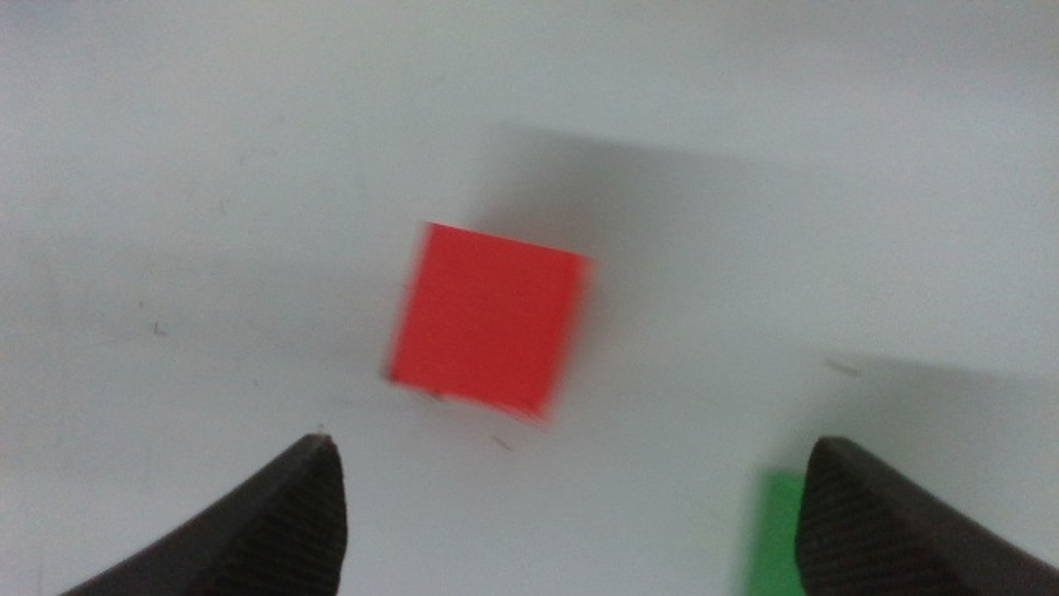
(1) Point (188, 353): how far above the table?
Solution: Point (188, 353) is 0.000 m above the table.
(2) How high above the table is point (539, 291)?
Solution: Point (539, 291) is 0.093 m above the table.
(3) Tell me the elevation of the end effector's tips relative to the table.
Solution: The fingertips are 0.154 m off the table.
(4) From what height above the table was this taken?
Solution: The lens's height over the table is 0.273 m.
